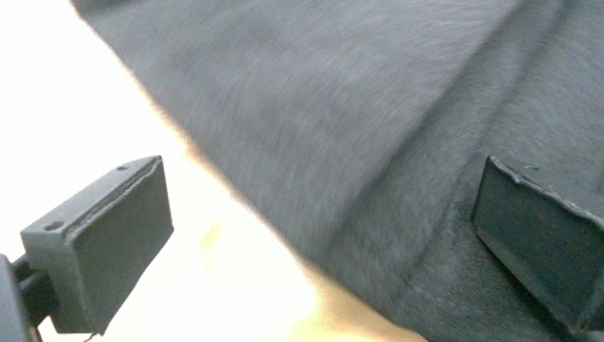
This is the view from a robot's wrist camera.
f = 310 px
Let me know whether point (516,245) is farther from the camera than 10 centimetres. no
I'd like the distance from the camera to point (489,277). Looks like 8.4 centimetres.
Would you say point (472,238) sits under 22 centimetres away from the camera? yes
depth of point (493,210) I'd estimate 8.4 centimetres.
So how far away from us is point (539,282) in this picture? 7.2 centimetres, roughly.
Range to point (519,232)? Roughly 7.7 centimetres from the viewpoint.
